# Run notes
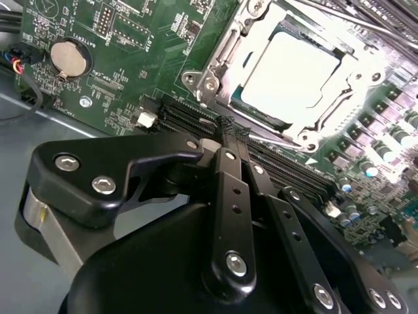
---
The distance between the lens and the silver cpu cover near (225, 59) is 14.3 centimetres.
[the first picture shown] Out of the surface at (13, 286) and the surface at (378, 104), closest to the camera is the surface at (378, 104).
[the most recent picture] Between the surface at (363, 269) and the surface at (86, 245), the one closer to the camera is the surface at (86, 245).
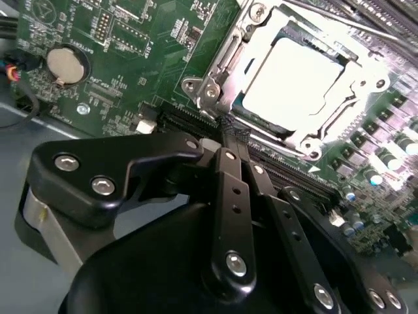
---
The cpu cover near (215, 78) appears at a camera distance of 14.4 centimetres.
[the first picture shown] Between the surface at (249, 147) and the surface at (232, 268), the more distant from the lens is the surface at (249, 147).
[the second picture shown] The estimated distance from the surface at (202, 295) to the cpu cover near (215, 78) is 11.3 centimetres.
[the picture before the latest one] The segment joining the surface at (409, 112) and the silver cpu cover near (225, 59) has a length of 12.0 centimetres.
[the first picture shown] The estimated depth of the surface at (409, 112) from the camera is 15.9 centimetres.
